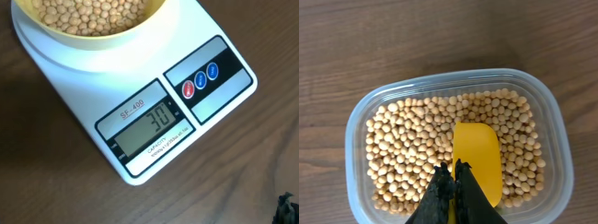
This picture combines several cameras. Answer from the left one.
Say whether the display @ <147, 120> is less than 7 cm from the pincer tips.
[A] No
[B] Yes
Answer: [A] No
